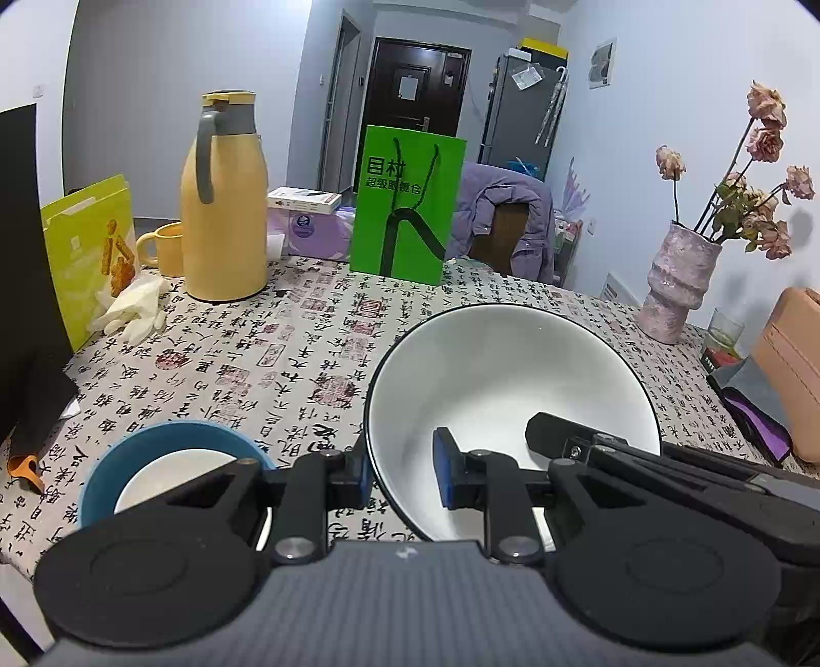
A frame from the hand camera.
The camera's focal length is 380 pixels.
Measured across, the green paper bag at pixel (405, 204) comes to 176 mm.
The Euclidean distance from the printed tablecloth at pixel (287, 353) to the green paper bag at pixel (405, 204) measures 345 mm.
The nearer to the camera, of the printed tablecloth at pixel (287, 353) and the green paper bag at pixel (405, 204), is the printed tablecloth.
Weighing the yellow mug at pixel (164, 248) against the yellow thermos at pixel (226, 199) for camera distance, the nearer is the yellow thermos.
